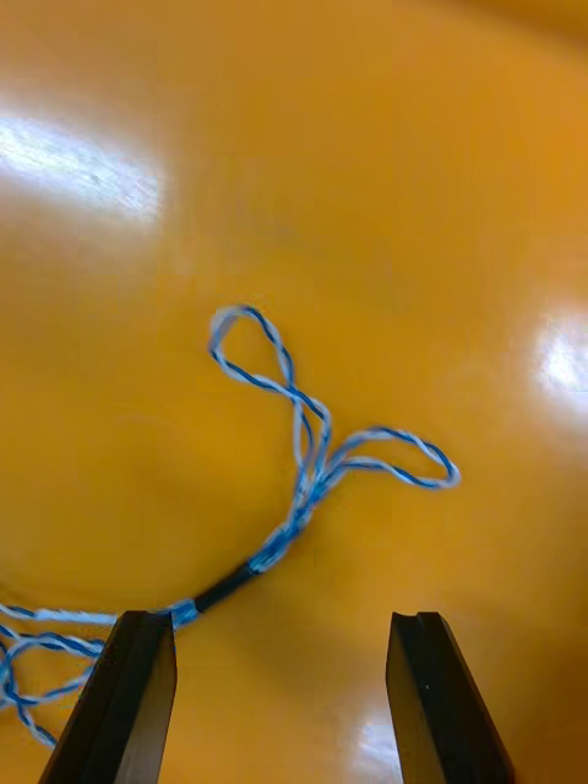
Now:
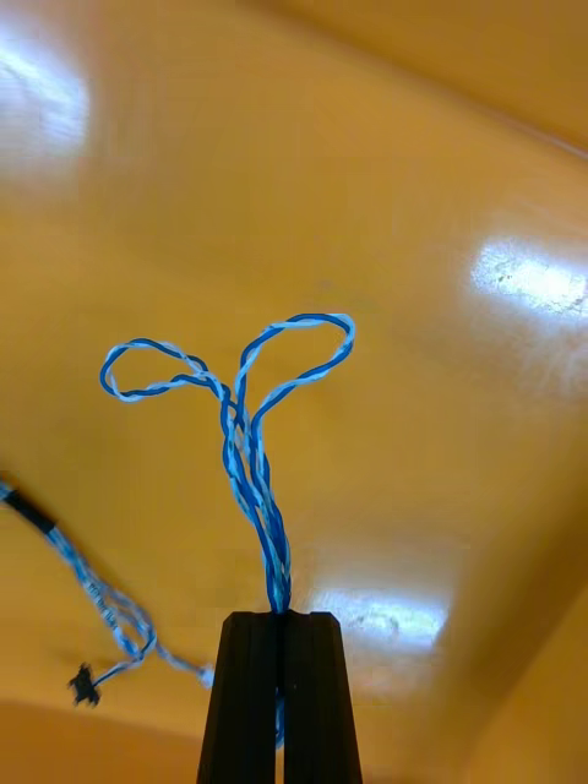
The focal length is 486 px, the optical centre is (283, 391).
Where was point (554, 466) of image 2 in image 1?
[568, 496]
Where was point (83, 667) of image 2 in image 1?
out of view
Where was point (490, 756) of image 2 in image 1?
out of view
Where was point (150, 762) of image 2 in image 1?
out of view
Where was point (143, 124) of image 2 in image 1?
[51, 47]
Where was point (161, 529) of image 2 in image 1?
[38, 537]
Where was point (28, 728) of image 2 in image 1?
out of view
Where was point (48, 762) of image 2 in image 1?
out of view
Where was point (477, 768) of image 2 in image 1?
out of view
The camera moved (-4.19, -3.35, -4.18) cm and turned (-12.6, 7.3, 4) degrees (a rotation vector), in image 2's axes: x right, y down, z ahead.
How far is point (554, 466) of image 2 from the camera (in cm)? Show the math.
Match in image 1: (568, 496)
Lens distortion: small
Corrected for the turn = (568, 496) rotated by (12.6, -7.3, -4) degrees = (488, 368)
Disparity in y = 368 - 466 = -98 px
Pixels from centre = 368 - 391 = -23 px
Depth = (focal length * move down - pixels from centre * move ahead) / disparity = (486 * (-3.35) - (-23) * (-4.18)) / (-98) = (-1628.1 - 96.14) / (-98) = -1724.24 / (-98) = 17.6 cm
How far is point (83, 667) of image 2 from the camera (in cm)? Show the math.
Match in image 1: out of view, so can't triangulate
Depth: about 19.6 cm
